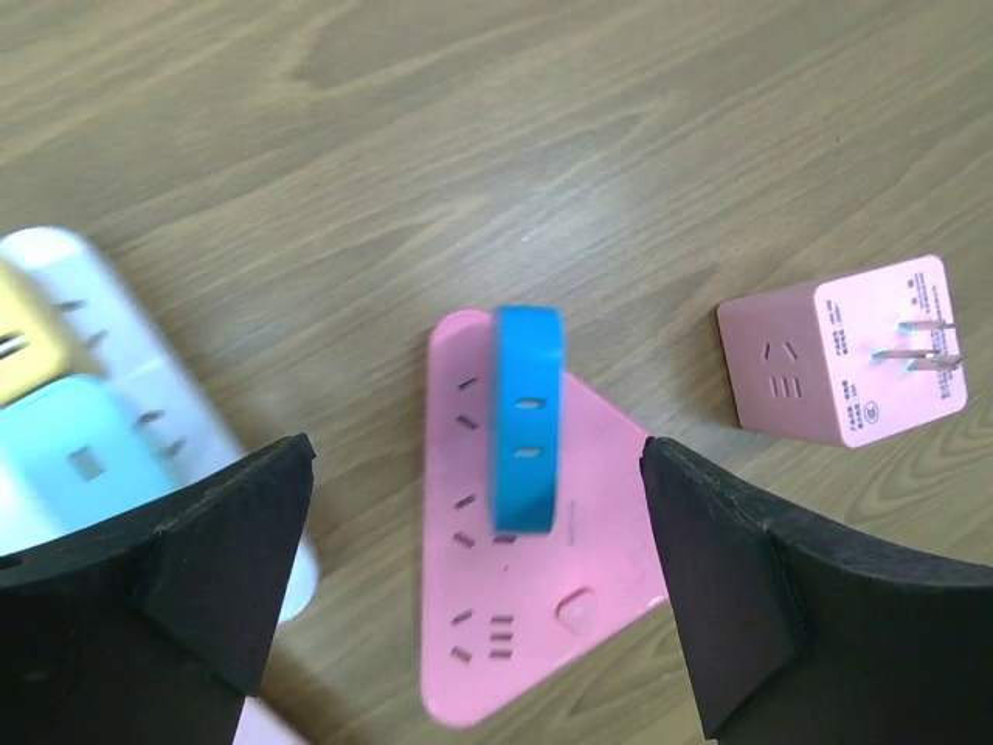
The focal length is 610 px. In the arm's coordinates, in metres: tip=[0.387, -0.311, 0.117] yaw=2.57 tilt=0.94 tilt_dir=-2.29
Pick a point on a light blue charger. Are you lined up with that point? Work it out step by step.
Light blue charger: at (81, 458)
Where the gripper would land if it went straight down: (447, 433)
Offset right in the picture ≈ -0.097 m
Offset up in the picture ≈ -0.003 m
Picture right, in the arm's axes = (cos(yaw), sin(yaw)) = (cos(2.57), sin(2.57)) = (-0.841, 0.541)
Picture up, in the arm's axes = (-sin(yaw), cos(yaw)) = (-0.541, -0.841)
Move = offset right × picture right + offset up × picture up = -0.097 × (-0.841, 0.541) + (-0.003) × (-0.541, -0.841) = (0.083, -0.050) m
Target = tip + move = (0.387, -0.311) + (0.083, -0.050) = (0.470, -0.361) m
Distance to move = √(0.083² + (-0.050)²) = 0.097 m
Lined up (within 0.02 m)? 0.097 ≥ 0.02, so no
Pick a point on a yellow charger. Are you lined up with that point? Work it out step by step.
Yellow charger: at (42, 353)
Where the gripper would land if it went straight down: (447, 433)
Offset right in the picture ≈ -0.105 m
Offset up in the picture ≈ 0.023 m
Picture right, in the arm's axes = (cos(yaw), sin(yaw)) = (cos(2.57), sin(2.57)) = (-0.841, 0.541)
Picture up, in the arm's axes = (-sin(yaw), cos(yaw)) = (-0.541, -0.841)
Move = offset right × picture right + offset up × picture up = -0.105 × (-0.841, 0.541) + 0.023 × (-0.541, -0.841) = (0.076, -0.076) m
Target = tip + move = (0.387, -0.311) + (0.076, -0.076) = (0.463, -0.387) m
Distance to move = √(0.076² + (-0.076)²) = 0.107 m
Lined up (within 0.02 m)? 0.107 ≥ 0.02, so no
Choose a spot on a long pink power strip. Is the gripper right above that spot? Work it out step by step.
Long pink power strip: at (522, 606)
Where the gripper would land if it went straight down: (447, 433)
Offset right in the picture ≈ 0.026 m
Offset up in the picture ≈ -0.062 m
Picture right, in the arm's axes = (cos(yaw), sin(yaw)) = (cos(2.57), sin(2.57)) = (-0.841, 0.541)
Picture up, in the arm's axes = (-sin(yaw), cos(yaw)) = (-0.541, -0.841)
Move = offset right × picture right + offset up × picture up = 0.026 × (-0.841, 0.541) + (-0.062) × (-0.541, -0.841) = (0.012, 0.066) m
Target = tip + move = (0.387, -0.311) + (0.012, 0.066) = (0.399, -0.245) m
Distance to move = √(0.012² + 0.066²) = 0.067 m
Lined up (within 0.02 m)? 0.067 ≥ 0.02, so no
